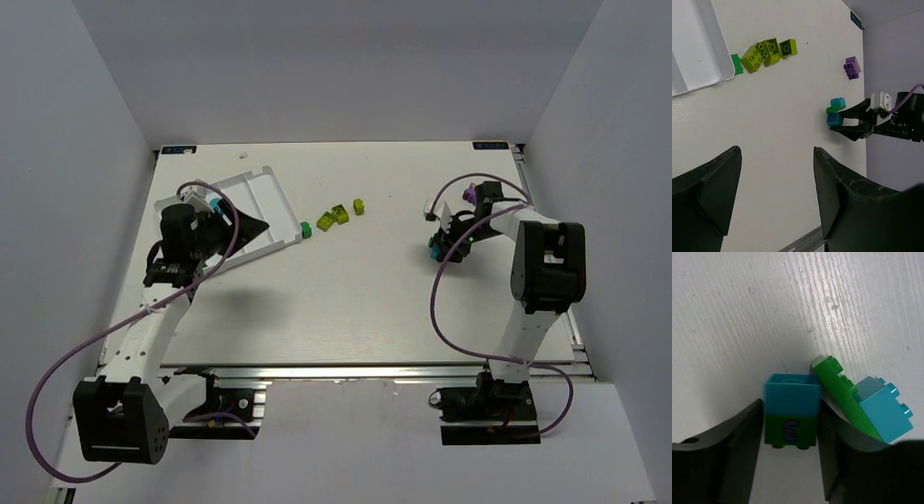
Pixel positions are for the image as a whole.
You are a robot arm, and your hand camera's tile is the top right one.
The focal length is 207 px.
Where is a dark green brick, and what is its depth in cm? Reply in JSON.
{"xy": [736, 64], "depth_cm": 32.7}
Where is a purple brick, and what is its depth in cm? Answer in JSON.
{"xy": [852, 68], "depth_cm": 68.1}
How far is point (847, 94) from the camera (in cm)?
69.4
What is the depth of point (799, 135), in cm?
49.3
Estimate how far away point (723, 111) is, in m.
0.34
